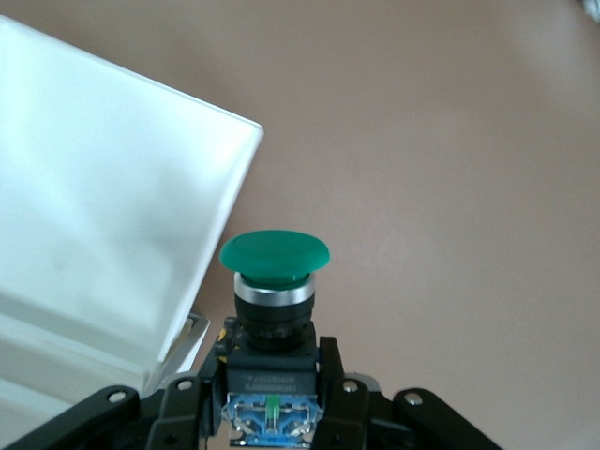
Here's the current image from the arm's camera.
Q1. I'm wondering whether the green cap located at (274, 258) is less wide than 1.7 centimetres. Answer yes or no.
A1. No.

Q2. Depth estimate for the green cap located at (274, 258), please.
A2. 12.2 centimetres.

